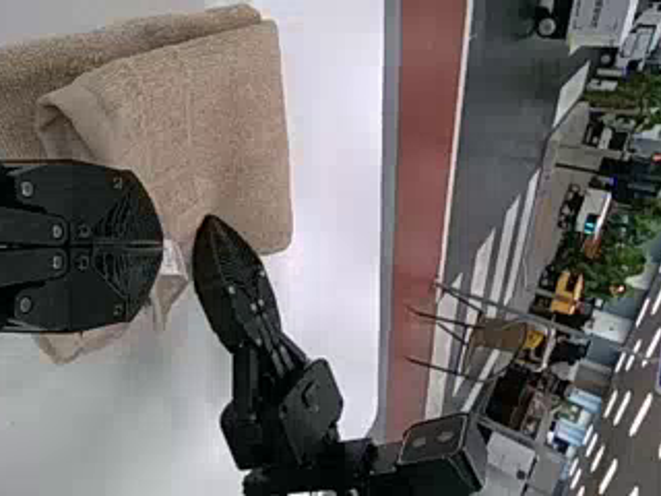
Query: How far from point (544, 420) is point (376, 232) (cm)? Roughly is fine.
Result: Looks like 900 centimeters.
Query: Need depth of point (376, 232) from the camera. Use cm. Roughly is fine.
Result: 61 centimeters from the camera.
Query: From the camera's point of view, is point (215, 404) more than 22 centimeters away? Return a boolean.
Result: true
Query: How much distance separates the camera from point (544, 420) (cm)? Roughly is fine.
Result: About 816 centimeters from the camera.
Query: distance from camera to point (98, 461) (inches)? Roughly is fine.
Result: It's roughly 13 inches from the lens.
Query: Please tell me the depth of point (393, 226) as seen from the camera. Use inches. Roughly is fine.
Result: Somewhere near 108 inches.
